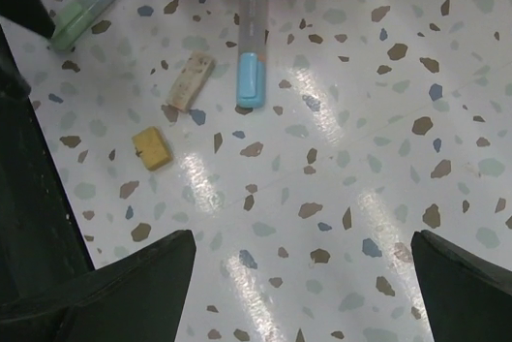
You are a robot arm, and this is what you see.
Q1. Nudging the beige eraser at (195, 74) sideways with fingers on its right side in the camera's view: away from the gripper or toward the gripper?
A1. away from the gripper

Q2. Hooking the yellow eraser at (152, 148) and towing it leftward across the picture would take it which way, toward the centre or away from the centre?
A2. away from the centre

